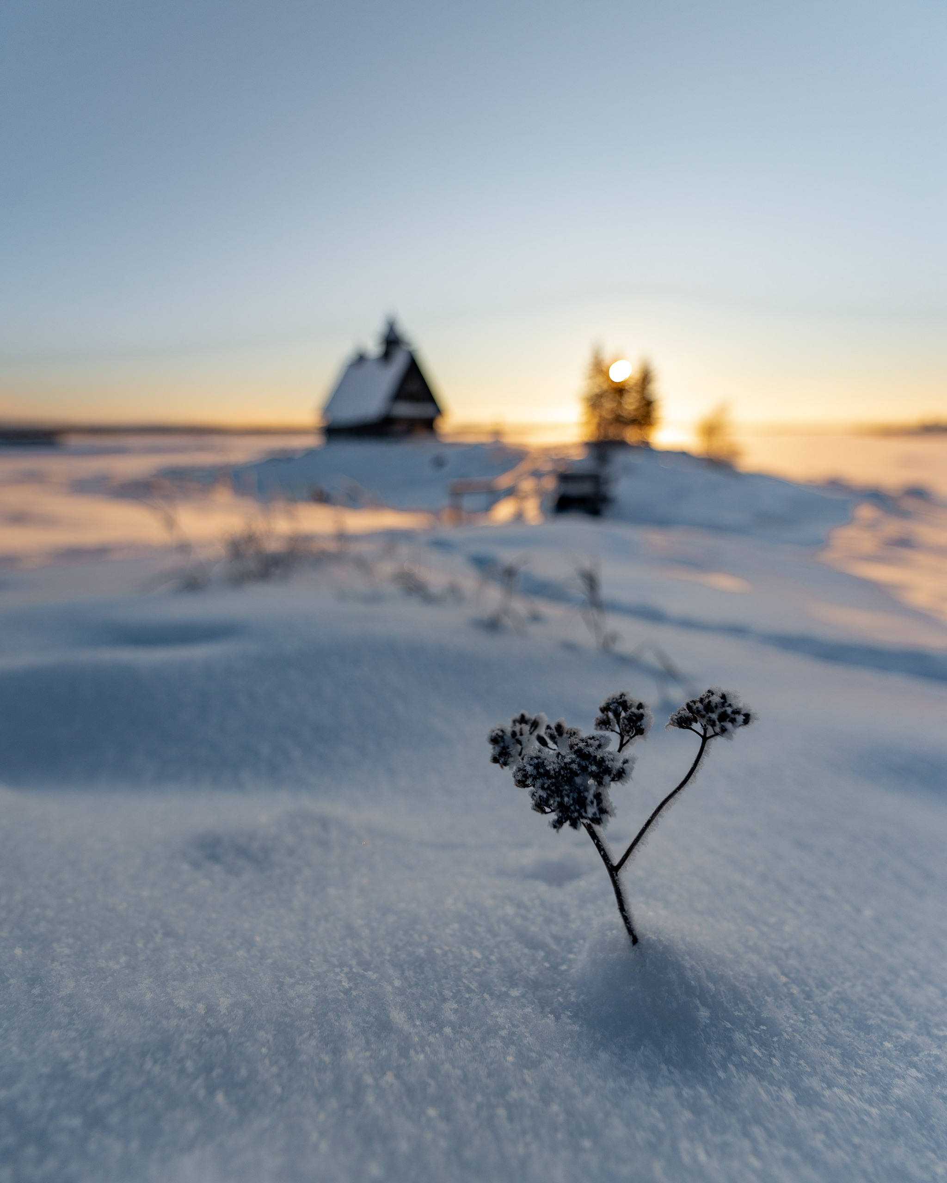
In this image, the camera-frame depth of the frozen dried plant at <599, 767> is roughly 37.5 cm.
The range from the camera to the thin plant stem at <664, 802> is 38.6 cm.
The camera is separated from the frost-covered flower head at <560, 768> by 37.6 cm.
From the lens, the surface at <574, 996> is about 39.5 cm away.
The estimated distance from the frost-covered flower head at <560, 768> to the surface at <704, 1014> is 15.8 cm.
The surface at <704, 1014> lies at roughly 39.1 cm from the camera.
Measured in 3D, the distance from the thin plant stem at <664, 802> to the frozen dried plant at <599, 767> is 4.3 cm.
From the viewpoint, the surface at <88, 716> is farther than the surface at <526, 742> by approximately 18.1 cm.
